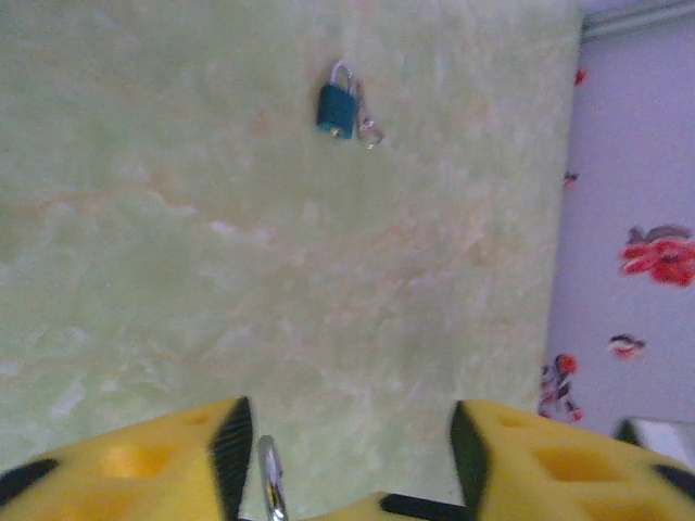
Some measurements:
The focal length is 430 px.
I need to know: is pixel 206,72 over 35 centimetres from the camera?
No.
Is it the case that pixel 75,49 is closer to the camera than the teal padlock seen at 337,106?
Yes.
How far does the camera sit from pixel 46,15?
Approximately 14.5 centimetres.
